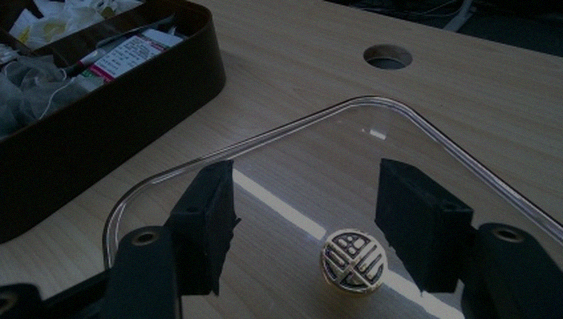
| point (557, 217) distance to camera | 18.1 centimetres. |
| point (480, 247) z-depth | 6.5 centimetres. |
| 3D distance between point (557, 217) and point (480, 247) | 17.4 centimetres. |
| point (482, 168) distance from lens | 20.5 centimetres. |
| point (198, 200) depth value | 7.5 centimetres. |
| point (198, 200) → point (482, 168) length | 21.1 centimetres. |
